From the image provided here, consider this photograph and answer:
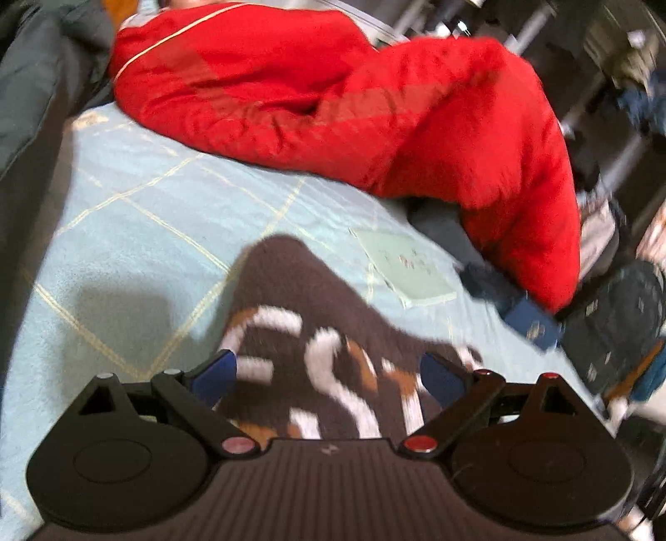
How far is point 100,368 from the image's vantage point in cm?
16.4

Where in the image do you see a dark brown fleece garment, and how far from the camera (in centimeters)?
(300, 308), 21.7 centimeters

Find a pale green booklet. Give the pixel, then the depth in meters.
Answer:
(404, 266), 0.504 meters

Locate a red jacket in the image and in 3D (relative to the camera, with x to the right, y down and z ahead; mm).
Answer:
(333,96), at (5, -292, 428)

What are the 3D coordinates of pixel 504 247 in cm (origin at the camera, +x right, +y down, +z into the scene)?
(41.9, -8.3, 66.5)

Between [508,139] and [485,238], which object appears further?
[485,238]

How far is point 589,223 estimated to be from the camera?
1557 mm

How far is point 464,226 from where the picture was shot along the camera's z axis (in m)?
0.673

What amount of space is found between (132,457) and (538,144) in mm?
705

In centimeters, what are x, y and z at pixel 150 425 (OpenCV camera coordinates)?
(-4.4, 3.5, 6.0)

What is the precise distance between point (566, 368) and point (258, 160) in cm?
90.1

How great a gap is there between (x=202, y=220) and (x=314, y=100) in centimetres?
29.6

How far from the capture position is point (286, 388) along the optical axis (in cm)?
16.6

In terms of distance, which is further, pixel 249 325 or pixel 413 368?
pixel 413 368

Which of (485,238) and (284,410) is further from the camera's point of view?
(485,238)

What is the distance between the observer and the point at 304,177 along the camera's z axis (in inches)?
21.20

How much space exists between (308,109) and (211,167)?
191 mm

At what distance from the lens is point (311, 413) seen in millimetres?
162

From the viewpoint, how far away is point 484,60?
43.0 centimetres

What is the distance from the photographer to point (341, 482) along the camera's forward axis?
0.050m

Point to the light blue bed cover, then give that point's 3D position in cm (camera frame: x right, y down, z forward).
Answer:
(125, 217), at (-20.8, -6.6, 26.2)
